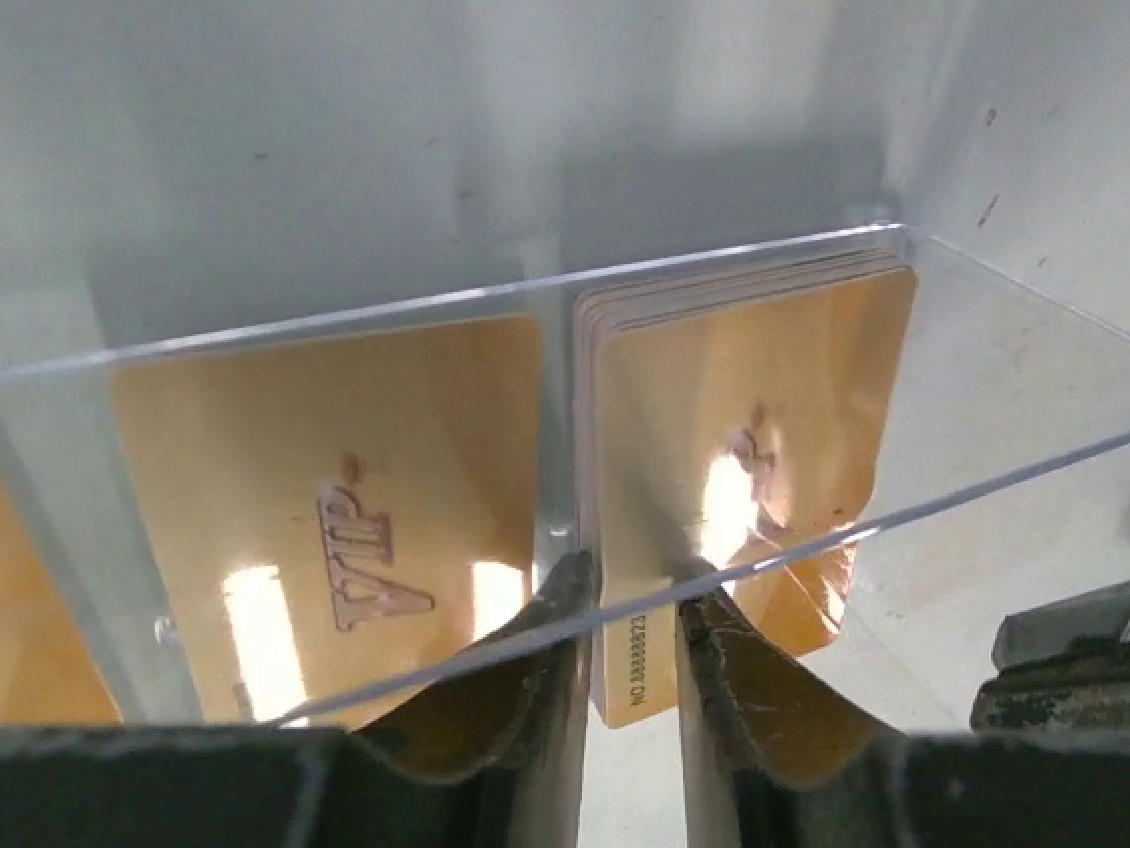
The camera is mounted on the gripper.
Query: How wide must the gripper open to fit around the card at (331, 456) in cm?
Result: 5.6
